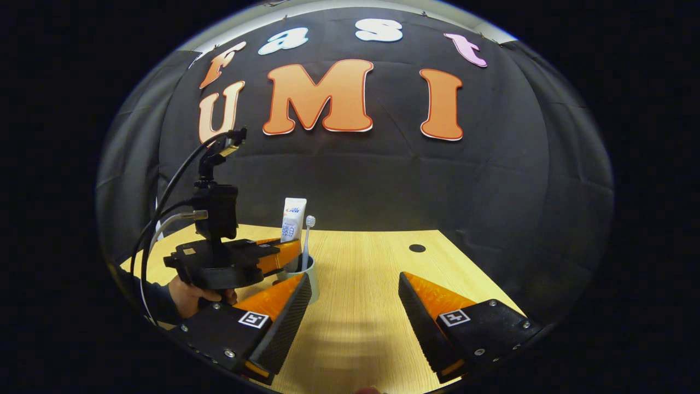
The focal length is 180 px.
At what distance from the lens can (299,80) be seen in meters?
0.456

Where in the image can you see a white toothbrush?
(307, 241)

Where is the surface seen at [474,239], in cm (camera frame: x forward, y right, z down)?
(58.2, 51.7, 18.2)

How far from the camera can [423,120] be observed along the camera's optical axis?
475 millimetres

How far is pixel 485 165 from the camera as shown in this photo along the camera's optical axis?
1.633ft

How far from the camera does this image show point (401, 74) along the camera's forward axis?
42.5 centimetres

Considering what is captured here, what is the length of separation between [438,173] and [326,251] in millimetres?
456

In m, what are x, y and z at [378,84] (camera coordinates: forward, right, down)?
(0.446, 0.090, -0.435)

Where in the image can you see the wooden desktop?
(361,284)

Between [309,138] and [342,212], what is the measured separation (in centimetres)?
30.7

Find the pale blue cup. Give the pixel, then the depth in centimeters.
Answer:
[313, 272], 28.5 centimeters

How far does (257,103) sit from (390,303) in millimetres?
802

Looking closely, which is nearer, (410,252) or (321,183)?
(410,252)

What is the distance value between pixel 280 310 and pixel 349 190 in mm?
508

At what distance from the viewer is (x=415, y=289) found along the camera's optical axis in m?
0.110

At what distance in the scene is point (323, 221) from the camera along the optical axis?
2.037ft

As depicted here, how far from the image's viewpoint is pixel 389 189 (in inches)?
22.15

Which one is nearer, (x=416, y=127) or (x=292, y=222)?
(x=292, y=222)

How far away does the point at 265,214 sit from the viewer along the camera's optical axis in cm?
63.3

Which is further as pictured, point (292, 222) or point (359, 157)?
point (359, 157)
